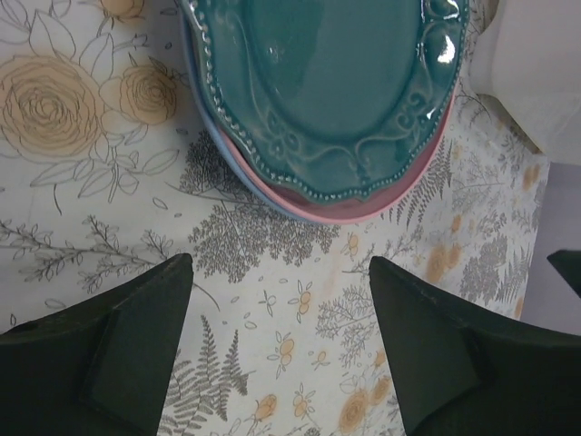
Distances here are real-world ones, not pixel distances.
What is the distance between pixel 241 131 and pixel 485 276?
46.1 cm

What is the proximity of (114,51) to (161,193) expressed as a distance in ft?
0.213

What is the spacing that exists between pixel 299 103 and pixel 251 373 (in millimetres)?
171

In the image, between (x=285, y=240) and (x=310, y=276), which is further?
(x=310, y=276)

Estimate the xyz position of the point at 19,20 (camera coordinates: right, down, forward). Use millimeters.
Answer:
(-97, -73, 129)

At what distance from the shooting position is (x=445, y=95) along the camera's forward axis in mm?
245

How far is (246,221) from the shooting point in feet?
0.689

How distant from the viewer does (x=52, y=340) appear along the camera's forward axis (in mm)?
62

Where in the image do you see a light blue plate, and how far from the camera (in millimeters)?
(213,136), 155 millimeters

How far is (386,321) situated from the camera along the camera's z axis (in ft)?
0.410

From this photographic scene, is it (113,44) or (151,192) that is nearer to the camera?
(113,44)

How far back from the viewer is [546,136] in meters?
0.435

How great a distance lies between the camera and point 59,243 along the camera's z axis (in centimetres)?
14.9

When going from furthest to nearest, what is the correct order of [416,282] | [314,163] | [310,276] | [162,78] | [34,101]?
1. [310,276]
2. [314,163]
3. [162,78]
4. [34,101]
5. [416,282]

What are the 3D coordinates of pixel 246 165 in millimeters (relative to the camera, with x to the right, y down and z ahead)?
(-17, -26, 165)

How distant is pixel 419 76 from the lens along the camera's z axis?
0.784 ft

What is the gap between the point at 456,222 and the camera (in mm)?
398

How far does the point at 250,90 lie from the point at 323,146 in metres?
0.060

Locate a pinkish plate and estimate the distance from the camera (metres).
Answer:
(363, 211), 0.222 metres
